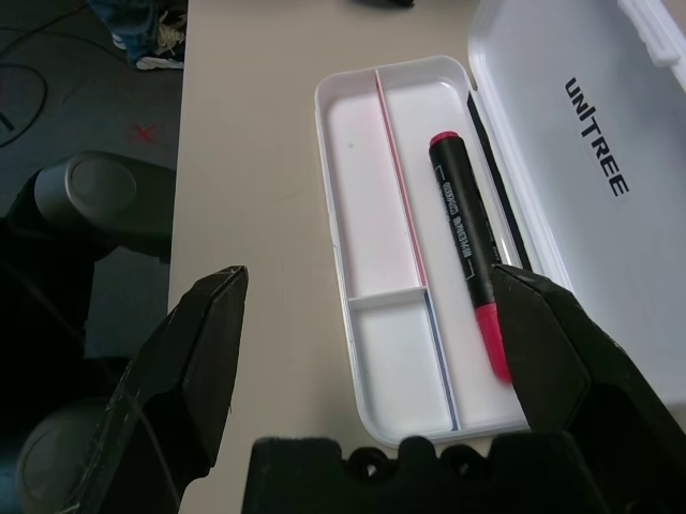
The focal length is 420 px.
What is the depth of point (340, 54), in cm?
26.5
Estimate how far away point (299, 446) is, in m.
0.060
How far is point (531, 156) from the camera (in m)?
0.198
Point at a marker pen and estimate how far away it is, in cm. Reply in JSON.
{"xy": [470, 248], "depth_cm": 19.5}
